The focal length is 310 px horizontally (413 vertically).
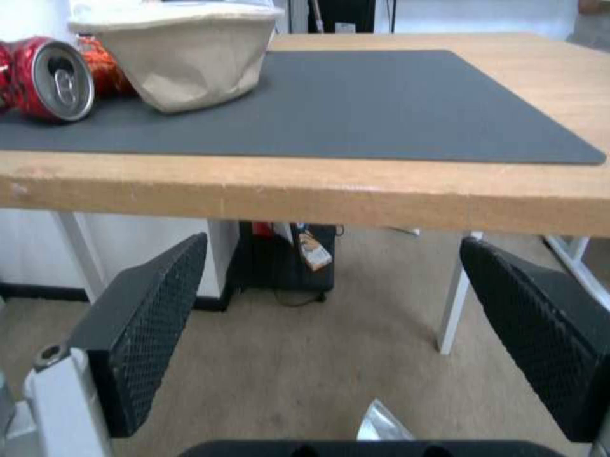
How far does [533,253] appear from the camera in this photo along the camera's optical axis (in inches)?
53.70

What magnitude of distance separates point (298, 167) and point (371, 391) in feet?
2.77

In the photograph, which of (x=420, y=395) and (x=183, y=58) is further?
(x=420, y=395)

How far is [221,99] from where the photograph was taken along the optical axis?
12.10 inches

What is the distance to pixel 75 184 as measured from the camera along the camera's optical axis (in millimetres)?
214

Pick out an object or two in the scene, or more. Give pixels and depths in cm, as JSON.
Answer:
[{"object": "bag", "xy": [382, 426], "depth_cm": 55.6}]

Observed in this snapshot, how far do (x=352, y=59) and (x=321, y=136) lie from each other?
0.28m

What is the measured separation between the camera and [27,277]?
1.17 metres

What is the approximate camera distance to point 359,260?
53.32 inches

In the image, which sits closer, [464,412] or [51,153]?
[51,153]

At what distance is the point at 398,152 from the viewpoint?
0.22 metres

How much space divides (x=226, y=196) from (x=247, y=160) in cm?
3.2

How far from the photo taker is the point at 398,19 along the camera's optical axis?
2531 millimetres

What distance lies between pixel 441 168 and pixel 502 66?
28.8 cm

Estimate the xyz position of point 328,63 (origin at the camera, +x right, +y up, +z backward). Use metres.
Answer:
(0.035, 0.189, -0.462)

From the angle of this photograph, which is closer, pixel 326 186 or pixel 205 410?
pixel 326 186

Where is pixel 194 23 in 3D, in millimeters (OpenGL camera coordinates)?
(-88, 126, -247)

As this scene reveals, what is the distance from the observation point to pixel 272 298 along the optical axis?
1203 millimetres
